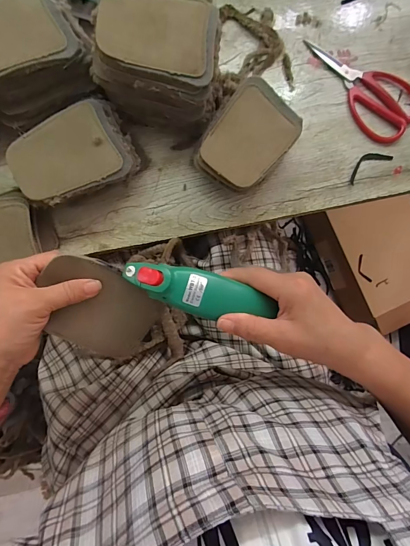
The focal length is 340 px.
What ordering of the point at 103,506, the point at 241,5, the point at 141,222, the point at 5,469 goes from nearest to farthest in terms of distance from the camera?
the point at 103,506
the point at 141,222
the point at 241,5
the point at 5,469

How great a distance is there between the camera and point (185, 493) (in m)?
0.204

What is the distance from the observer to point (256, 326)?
0.930 feet

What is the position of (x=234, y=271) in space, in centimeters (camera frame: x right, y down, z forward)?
(2.7, -0.2, 31.3)

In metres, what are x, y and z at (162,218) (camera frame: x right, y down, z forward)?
(-0.056, -0.073, 0.450)

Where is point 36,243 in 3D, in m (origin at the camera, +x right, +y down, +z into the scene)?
(-0.197, -0.034, 0.395)

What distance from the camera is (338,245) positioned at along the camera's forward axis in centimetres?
94.2

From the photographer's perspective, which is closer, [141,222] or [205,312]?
[205,312]

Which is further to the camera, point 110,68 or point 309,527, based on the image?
point 110,68

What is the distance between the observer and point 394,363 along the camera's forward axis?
0.297 meters

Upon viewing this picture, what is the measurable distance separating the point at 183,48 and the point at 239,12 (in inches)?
7.92

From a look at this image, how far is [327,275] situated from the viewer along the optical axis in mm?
1007

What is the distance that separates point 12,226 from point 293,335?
12.84 inches

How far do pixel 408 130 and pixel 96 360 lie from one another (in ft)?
1.817

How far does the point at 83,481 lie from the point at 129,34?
423 millimetres

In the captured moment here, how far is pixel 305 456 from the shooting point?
0.236 meters

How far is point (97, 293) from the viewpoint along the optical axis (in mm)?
311

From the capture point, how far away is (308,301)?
282 millimetres

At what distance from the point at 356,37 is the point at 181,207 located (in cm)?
37.8

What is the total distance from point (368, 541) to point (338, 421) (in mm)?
82

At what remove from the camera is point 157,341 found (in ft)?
1.460

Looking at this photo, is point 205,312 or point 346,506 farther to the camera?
point 205,312

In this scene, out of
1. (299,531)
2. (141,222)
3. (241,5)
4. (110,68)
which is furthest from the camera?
(241,5)
